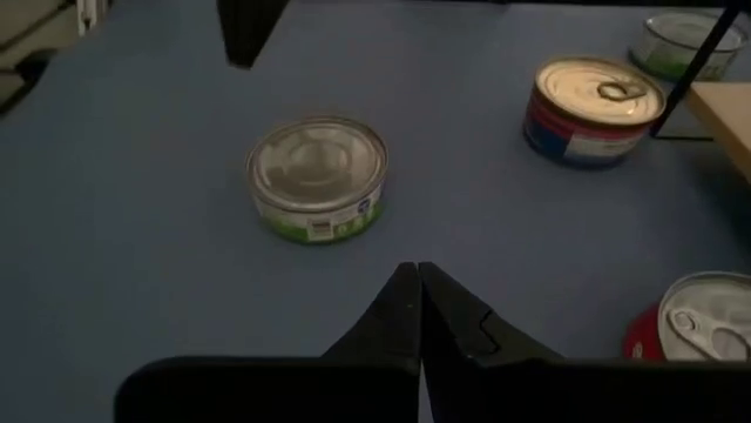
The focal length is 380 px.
### Which of the barcode seen at (319, 228) and the blue-sided tin seen at (595, 106) is the camera farther from?
the blue-sided tin

### Teleop here, how wide is the green-labelled tin seen at (317, 165) so I can set the jaws (cm)? Write numbers in words.
eight centimetres

### how far away is the red-sided tin seen at (695, 327) from the camera in this shot
In cm, please. Write numbers in words.
seventeen centimetres

### Range to the green-labelled tin seen at (317, 165) (cm)? Write numbers in words.
twenty-three centimetres

